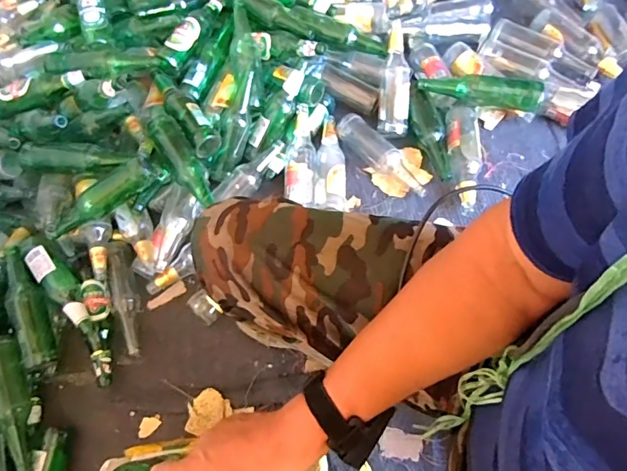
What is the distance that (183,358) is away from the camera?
965 millimetres

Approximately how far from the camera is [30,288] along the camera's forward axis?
3.094ft

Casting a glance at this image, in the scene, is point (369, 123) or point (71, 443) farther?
point (369, 123)

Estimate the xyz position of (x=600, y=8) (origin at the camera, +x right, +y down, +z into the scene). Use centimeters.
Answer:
(74.6, -59.1, 120.3)

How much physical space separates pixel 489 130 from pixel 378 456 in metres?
0.77

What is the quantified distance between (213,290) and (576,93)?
100.2cm

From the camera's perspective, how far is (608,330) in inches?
9.07

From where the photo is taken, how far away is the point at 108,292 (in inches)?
39.33

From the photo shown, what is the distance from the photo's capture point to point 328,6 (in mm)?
1138

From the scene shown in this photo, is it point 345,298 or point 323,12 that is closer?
point 345,298

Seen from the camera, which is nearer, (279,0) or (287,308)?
(287,308)

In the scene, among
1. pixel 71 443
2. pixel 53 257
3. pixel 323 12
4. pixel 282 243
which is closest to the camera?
pixel 282 243

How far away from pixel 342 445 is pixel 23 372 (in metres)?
0.79

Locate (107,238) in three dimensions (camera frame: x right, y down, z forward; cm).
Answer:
(-45.8, 0.6, 100.1)

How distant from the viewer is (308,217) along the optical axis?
461 mm

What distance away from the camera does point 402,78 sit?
3.557 ft

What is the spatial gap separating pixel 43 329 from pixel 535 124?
1.19 m

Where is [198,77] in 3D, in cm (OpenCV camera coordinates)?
(-27.9, -38.3, 109.1)

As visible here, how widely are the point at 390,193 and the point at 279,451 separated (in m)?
0.75

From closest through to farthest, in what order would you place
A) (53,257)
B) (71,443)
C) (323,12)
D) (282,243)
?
1. (282,243)
2. (71,443)
3. (53,257)
4. (323,12)

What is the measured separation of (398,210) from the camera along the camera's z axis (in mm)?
1038

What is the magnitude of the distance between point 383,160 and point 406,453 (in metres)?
0.60

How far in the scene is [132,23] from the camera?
1.08 metres
